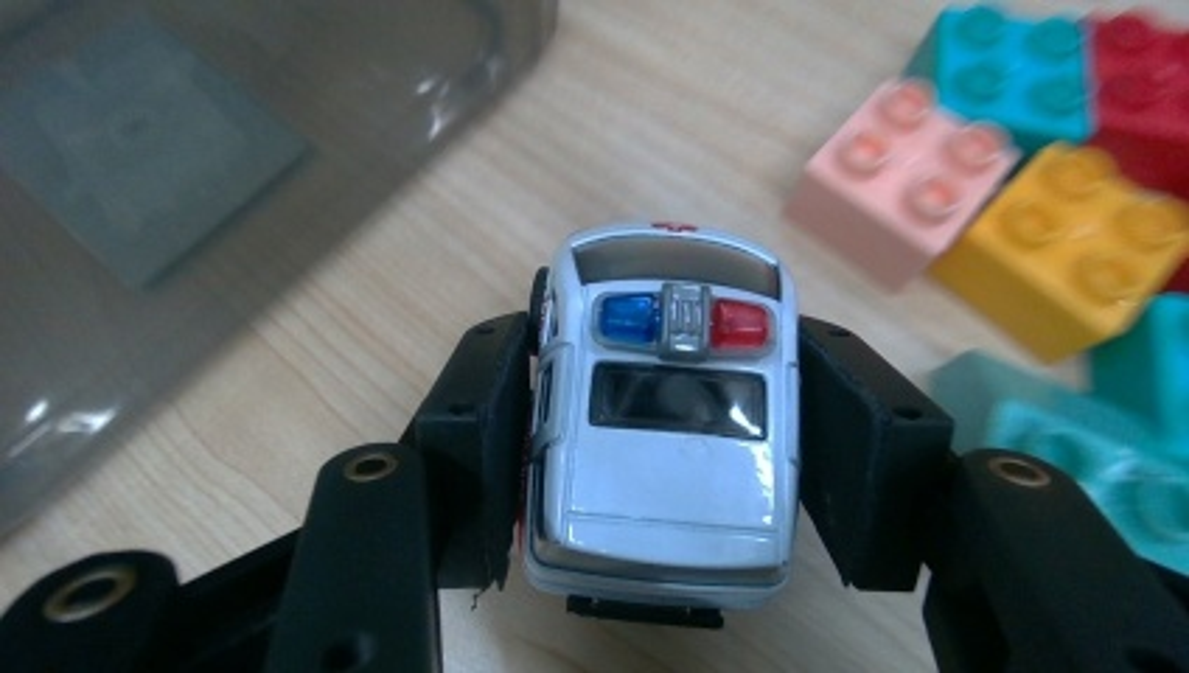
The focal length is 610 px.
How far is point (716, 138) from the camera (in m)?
0.150
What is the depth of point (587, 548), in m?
0.072
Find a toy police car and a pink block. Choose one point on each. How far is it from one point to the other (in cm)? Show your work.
Toy police car: pixel (663, 422), depth ≈ 7.8 cm
Pink block: pixel (904, 175), depth ≈ 12.3 cm
Offset in the image plane ≈ 7.0 cm
Depth offset = 12.3 - 7.8 = 4.5 cm
Distance = sqrt(offset in the image plane^2 + depth offset^2) = sqrt(7.0^2 + 4.5^2) = 8.3 cm
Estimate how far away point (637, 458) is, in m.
0.076
